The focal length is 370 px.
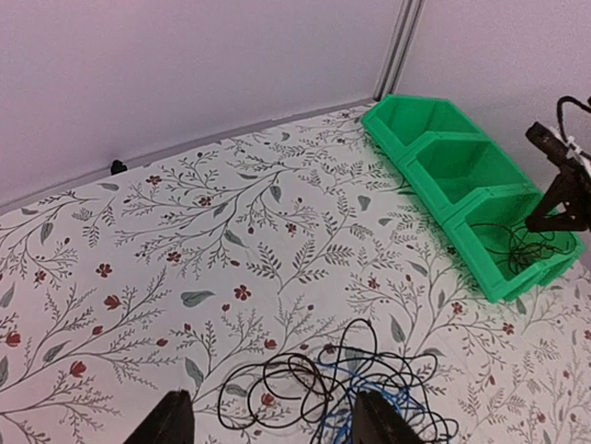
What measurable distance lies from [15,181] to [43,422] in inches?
11.84

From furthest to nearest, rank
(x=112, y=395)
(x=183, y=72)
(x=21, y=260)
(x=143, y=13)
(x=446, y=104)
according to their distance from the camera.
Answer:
(x=446, y=104) > (x=183, y=72) > (x=143, y=13) > (x=21, y=260) > (x=112, y=395)

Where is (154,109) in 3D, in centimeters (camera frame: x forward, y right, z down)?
(45.7, -18.7, -15.1)

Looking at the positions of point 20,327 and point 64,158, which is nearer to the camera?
point 20,327

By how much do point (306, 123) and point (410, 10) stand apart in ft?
1.074

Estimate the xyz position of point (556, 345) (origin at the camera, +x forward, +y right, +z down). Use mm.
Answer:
(380, 334, 156)

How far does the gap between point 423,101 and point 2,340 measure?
2.214 ft

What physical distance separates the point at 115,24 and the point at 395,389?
477 mm

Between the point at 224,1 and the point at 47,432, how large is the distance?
0.501 m

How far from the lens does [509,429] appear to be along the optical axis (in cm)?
29.7

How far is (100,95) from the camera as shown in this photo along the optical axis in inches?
15.36

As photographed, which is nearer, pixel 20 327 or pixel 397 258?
pixel 20 327

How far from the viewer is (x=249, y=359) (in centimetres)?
31.1

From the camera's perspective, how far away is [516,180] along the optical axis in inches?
19.82

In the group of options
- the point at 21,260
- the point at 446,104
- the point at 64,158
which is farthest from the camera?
the point at 446,104

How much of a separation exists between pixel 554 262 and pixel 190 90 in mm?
515

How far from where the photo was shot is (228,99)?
53.2 centimetres

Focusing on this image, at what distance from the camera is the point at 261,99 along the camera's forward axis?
0.576m

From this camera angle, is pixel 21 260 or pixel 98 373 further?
pixel 21 260

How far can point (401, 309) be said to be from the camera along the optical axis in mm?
381

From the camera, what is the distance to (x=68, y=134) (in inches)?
15.46

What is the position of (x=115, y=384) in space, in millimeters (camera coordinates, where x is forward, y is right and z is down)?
(266, -148, 136)

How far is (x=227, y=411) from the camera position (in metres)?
0.274
